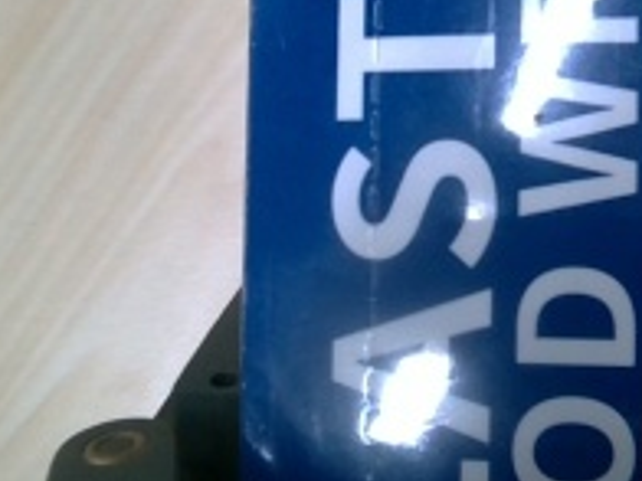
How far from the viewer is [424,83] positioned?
0.229ft

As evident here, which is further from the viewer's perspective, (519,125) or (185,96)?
(185,96)

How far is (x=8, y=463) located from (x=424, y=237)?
0.190 m

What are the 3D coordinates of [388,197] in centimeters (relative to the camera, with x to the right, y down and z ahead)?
(0.7, -0.4, 7.0)

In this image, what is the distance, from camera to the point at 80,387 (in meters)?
0.214

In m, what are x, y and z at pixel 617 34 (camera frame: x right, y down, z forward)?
(0.028, -0.020, 0.065)

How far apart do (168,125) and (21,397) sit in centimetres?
8.9

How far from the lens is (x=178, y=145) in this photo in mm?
213

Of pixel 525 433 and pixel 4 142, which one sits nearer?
pixel 525 433

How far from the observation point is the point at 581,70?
0.066m

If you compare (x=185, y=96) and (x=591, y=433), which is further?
(x=185, y=96)

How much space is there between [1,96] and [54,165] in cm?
2.5

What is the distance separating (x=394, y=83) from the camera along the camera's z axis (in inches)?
2.77

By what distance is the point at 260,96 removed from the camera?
74mm

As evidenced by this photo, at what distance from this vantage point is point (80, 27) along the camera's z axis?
8.56 inches

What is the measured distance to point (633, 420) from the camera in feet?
0.201

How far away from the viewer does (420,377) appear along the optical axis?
67 mm

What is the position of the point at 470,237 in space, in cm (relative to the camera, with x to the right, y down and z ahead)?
(1.4, 0.0, 6.7)

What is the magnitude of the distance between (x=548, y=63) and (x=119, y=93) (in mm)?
170

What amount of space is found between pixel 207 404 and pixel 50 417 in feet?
0.505

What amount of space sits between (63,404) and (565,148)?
0.187 m
